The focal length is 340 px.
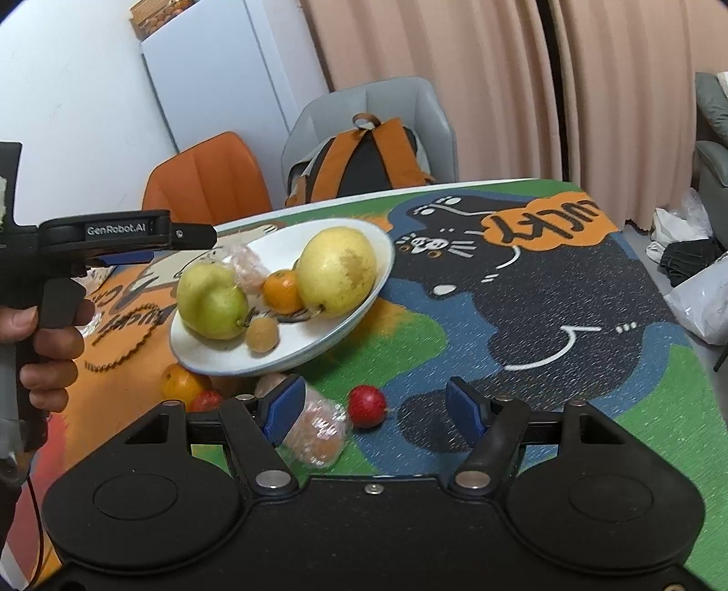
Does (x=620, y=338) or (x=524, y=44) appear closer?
(x=620, y=338)

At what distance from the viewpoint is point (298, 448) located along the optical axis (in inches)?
6.82

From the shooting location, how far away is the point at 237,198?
1.051m

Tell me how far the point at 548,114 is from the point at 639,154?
544mm

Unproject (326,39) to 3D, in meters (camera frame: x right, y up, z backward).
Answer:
(-0.203, 1.138, -1.150)

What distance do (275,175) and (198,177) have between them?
0.289 meters

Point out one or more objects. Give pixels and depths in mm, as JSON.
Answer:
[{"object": "plate", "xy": [314, 350], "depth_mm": 208}, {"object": "plastic-wrapped fruit", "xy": [319, 434], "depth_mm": 173}, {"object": "red fruit", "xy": [366, 406], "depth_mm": 181}]

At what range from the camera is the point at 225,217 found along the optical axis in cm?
108.9

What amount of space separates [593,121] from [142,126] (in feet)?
6.078

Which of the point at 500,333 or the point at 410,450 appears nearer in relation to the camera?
the point at 410,450

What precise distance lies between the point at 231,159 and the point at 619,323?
3.770 feet

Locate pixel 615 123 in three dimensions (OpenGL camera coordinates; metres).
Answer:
(1.094, 0.798, -1.085)

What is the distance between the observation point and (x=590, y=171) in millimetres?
1260

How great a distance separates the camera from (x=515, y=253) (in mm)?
290

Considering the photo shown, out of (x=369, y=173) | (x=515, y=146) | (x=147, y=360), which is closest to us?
(x=147, y=360)

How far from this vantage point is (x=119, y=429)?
0.755ft

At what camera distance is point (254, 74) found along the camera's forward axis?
0.898 metres

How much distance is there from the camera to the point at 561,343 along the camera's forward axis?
0.200 m
